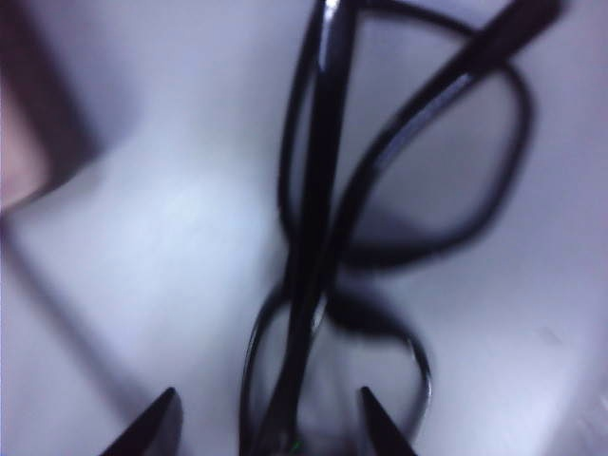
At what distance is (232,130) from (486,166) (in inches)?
2.50

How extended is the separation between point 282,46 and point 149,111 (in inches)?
1.54

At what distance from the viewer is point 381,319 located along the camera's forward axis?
0.124 meters

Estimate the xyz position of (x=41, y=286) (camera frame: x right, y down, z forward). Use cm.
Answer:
(-8.7, 1.9, 14.1)

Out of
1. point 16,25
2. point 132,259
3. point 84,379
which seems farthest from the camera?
point 84,379

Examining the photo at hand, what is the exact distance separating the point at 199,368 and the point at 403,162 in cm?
9.4

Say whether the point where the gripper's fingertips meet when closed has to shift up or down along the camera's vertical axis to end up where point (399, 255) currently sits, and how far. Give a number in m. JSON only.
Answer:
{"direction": "up", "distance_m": 0.030}

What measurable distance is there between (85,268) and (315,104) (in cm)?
8.8

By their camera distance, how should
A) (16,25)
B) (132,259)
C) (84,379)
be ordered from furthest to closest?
(84,379)
(132,259)
(16,25)

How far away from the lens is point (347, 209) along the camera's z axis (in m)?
0.113

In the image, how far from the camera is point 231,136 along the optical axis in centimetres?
11.2

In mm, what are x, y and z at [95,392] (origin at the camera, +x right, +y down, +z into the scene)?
(-77, 60, 156)

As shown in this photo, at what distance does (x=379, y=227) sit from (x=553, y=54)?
0.179ft

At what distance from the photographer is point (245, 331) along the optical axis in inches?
5.27

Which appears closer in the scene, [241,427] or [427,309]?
[427,309]

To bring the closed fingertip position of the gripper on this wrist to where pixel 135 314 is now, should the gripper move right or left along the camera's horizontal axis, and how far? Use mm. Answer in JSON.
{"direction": "left", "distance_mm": 47}

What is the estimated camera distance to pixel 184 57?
0.351 ft

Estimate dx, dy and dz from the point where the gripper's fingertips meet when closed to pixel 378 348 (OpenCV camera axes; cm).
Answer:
(2.9, -0.1, 3.2)

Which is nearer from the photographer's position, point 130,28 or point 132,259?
point 130,28

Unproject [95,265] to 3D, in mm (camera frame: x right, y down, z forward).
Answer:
(-66, 12, 134)

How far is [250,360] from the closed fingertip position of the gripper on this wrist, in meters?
0.044

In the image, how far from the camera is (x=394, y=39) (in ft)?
0.320

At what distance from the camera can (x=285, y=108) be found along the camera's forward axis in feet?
0.350

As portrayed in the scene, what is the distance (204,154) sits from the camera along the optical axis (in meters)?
0.115

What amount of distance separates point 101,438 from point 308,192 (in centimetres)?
13.0

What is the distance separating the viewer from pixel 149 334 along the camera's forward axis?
0.141 meters
